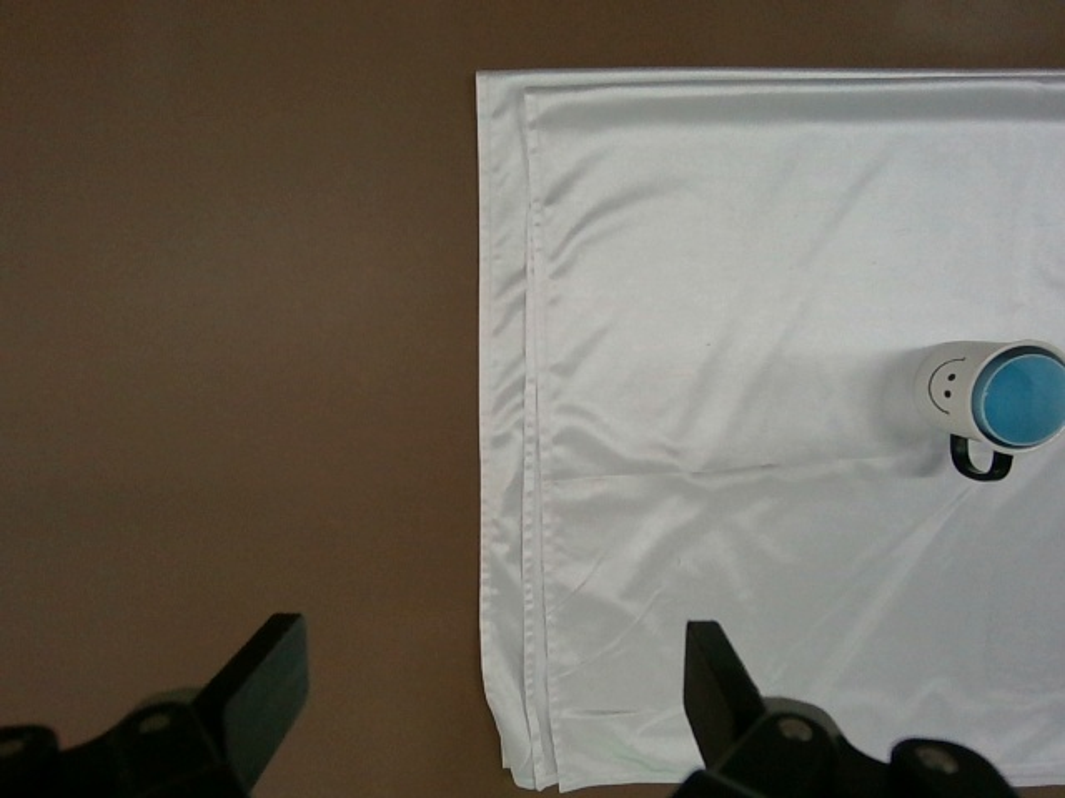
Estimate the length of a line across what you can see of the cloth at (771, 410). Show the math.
Real span ≈ 59.7 cm
Endpoints: (771, 73), (771, 694)
Apparent span = 694 - 73 = 621 px
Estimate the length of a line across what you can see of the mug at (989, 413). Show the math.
Real span ≈ 12.3 cm
Endpoints: (989, 343), (989, 481)
Apparent span = 481 - 343 = 138 px
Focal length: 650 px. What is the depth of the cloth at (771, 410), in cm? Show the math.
Depth = focal length * real span / apparent span = 650 * 59.7 / 621 = 62.5 cm
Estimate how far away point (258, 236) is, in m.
0.589
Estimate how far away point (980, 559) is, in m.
0.636
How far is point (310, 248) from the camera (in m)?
0.591
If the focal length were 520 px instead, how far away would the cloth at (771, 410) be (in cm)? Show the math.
Depth = focal length * real span / apparent span = 520 * 59.7 / 621 = 50.0 cm
